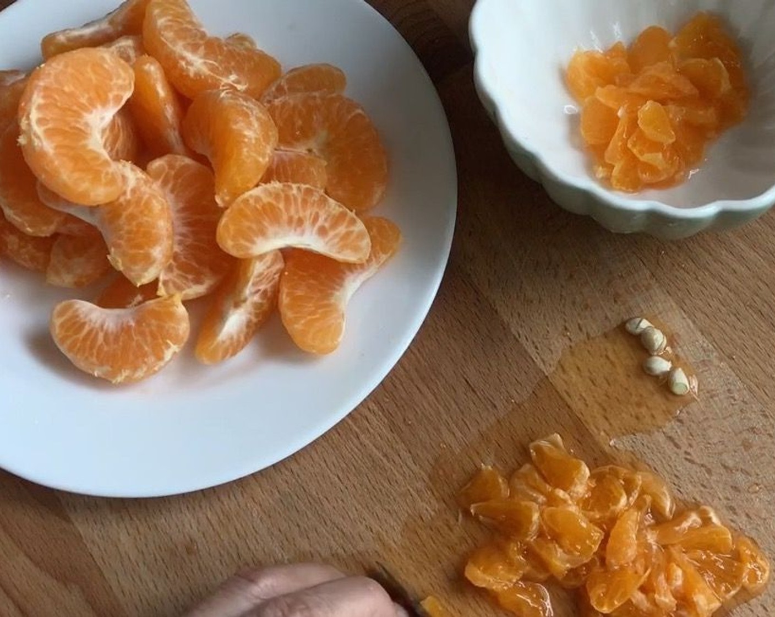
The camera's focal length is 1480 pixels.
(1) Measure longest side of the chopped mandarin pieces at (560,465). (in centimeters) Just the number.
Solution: 2.2
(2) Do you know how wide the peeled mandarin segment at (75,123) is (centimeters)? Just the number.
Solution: 2.6
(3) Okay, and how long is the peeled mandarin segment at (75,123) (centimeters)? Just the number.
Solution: 4.4
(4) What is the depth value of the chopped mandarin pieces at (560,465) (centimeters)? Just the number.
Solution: 45.6
